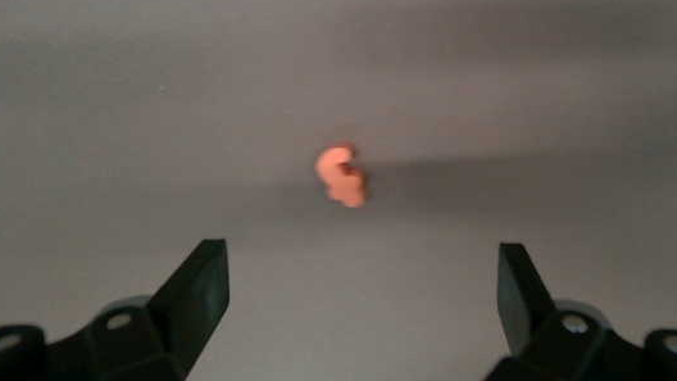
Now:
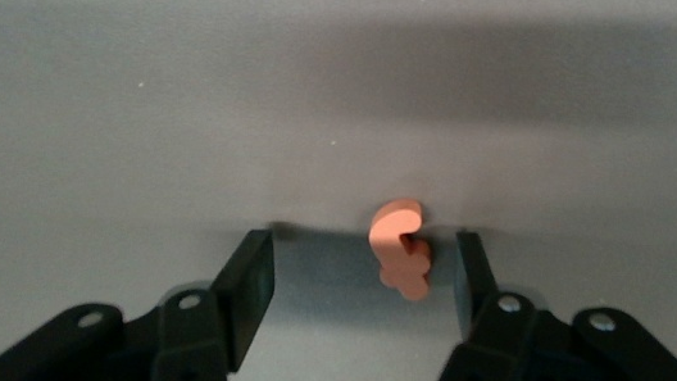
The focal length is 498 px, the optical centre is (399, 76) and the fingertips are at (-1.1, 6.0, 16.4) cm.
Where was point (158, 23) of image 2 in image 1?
[147, 36]
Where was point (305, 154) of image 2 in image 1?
[264, 122]
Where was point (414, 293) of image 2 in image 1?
[353, 201]
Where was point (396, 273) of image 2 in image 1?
[338, 190]
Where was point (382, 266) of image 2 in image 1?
[327, 186]
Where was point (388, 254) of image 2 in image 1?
[330, 178]
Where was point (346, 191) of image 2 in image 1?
[296, 142]
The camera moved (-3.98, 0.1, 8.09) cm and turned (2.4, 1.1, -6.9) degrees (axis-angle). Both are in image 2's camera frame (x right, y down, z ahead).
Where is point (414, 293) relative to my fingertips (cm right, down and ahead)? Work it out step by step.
In image 1: (353, 201)
Lens distortion: small
With the camera's turn undone = (353, 201) rotated by (-2.4, -1.1, 6.9) degrees = (327, 217)
Parallax in x = 327 − 414 = -87 px
Pixels from centre = 327 − 399 = -72 px
Depth = (focal length × move right − pixels from centre × move ahead) ÷ parallax = (498 × (-3.98) − (-72) × 8.09) ÷ (-87) = (-1982.04 − (-582.48)) ÷ (-87) = -1399.56 ÷ (-87) = 16.1 cm
Right of the camera = (x − centre x) × depth ÷ focal length = (414 − 399) × 16.1 ÷ 498 = 0.5 cm
Down from the camera = (y − centre y) × depth ÷ focal length = (293 − 76) × 16.1 ÷ 498 = 7.0 cm
Offset = (right, down, depth) − fingertips = (0.5, 7.0, 16.1) − (-1.1, 6.0, 16.4) = (1.6, 1.0, -0.3) cm
Between the fingers? maybe
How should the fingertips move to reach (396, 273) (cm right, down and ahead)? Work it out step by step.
In image 1: (338, 190)
Lens distortion: small
With the camera's turn undone = (338, 190) rotated by (-2.4, -1.1, 6.9) degrees = (313, 204)
Parallax in x = 313 − 396 = -83 px
Pixels from centre = 313 − 399 = -86 px
Depth = (focal length × move right − pixels from centre × move ahead) ÷ parallax = (498 × (-3.98) − (-86) × 8.09) ÷ (-83) = (-1982.04 − (-695.74)) ÷ (-83) = -1286.3 ÷ (-83) = 15.5 cm
Right of the camera = (x − centre x) × depth ÷ focal length = (396 − 399) × 15.5 ÷ 498 = -0.1 cm
Down from the camera = (y − centre y) × depth ÷ focal length = (273 − 76) × 15.5 ÷ 498 = 6.1 cm
Offset = (right, down, depth) − fingertips = (-0.1, 6.1, 15.5) − (-1.1, 6.0, 16.4) = (1.0, 0.1, -0.9) cm
Between the fingers? yes
